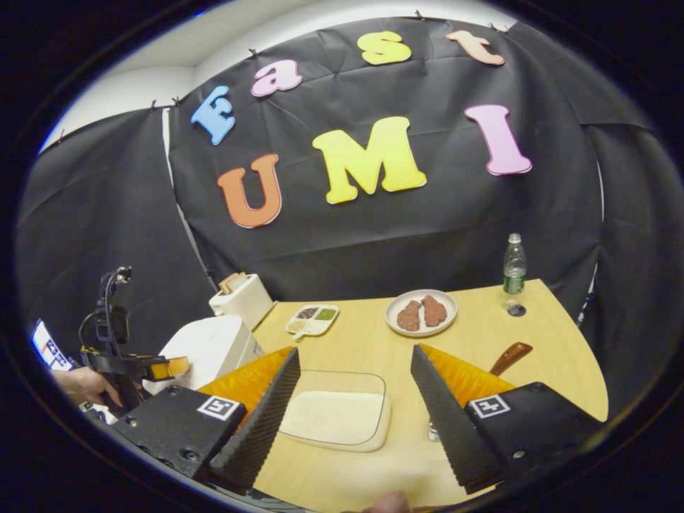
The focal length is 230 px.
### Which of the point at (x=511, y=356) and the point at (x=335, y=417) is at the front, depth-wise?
point at (x=511, y=356)

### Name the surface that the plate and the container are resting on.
A light wooden table

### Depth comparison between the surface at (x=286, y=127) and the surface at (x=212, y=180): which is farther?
surface at (x=212, y=180)

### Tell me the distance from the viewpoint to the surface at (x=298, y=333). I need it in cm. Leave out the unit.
65.7

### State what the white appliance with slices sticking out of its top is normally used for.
It is used for toasting slices of bread.

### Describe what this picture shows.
A two-jawed gripper reaches over a table holding food and containers, in front of a black curtain decorated with colourful letters.

